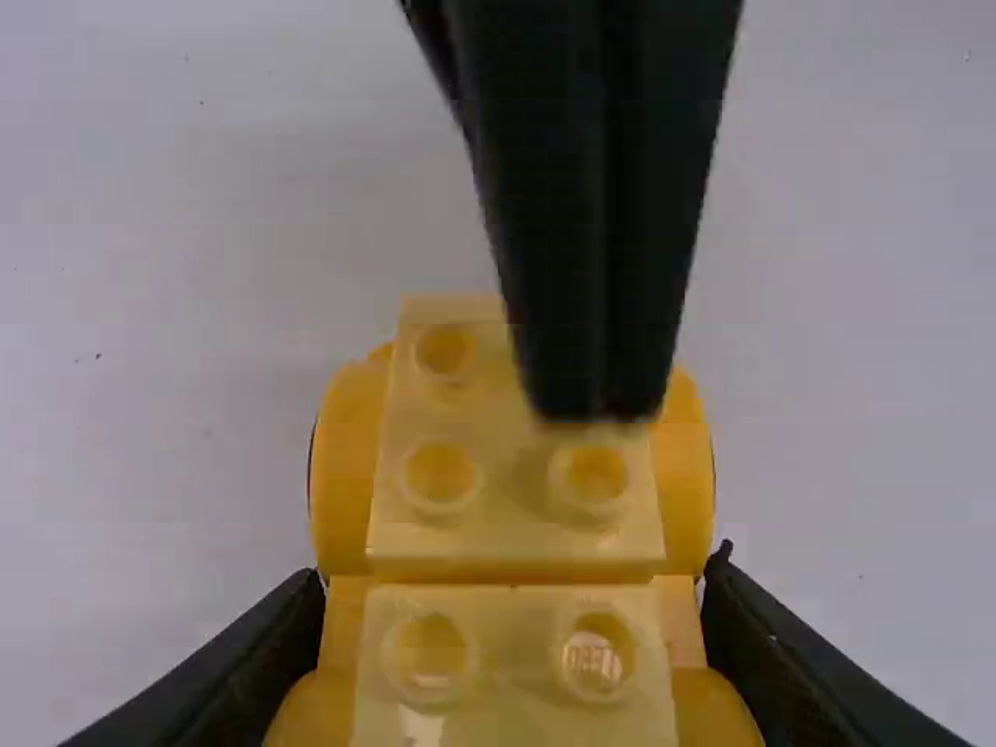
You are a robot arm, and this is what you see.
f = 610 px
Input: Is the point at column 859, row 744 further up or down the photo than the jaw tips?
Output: Down.
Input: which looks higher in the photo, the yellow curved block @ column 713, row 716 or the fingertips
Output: The fingertips.
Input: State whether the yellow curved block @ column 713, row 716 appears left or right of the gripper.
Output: Right.
